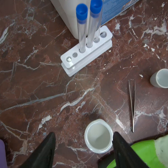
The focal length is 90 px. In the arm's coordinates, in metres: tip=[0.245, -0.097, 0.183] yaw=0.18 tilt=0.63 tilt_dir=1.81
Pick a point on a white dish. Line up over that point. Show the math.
White dish: pixel (98, 136)
Spot straight below the gripper: (86, 113)
Gap right in the picture ≈ 0.034 m
Gap up in the picture ≈ -0.055 m
Picture right, in the arm's axes = (cos(yaw), sin(yaw)) = (cos(0.18), sin(0.18)) = (0.984, 0.179)
Picture up, in the arm's axes = (-sin(yaw), cos(yaw)) = (-0.179, 0.984)
Move = gap right · picture right + gap up · picture up = 0.034 · (0.984, 0.179) + (-0.055) · (-0.179, 0.984) = (0.043, -0.048) m
Goal = tip + move = (0.245, -0.097) + (0.043, -0.048) = (0.288, -0.145) m
Length of the move = √(0.043² + (-0.048)²) = 0.064 m
Lined up to begin with (within 0.02 m)? 0.064 ≥ 0.02, so no
